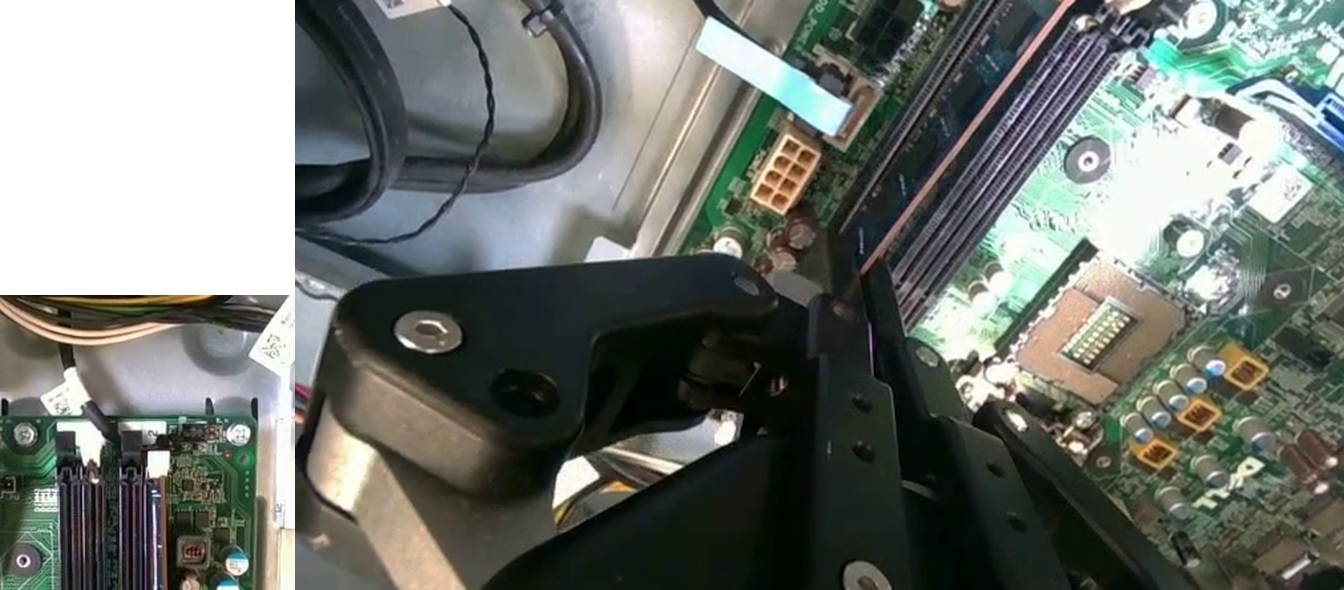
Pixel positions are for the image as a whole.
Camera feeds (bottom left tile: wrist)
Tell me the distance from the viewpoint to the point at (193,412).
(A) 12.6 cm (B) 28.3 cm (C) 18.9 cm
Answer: (C)
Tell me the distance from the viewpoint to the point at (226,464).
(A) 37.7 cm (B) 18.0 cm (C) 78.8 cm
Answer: (B)
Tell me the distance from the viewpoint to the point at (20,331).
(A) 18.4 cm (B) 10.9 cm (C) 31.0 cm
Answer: (A)
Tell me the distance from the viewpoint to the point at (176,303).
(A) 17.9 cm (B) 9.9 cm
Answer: (A)
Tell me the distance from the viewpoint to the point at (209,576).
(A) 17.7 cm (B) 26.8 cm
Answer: (A)
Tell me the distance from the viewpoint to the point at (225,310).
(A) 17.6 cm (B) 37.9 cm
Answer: (A)
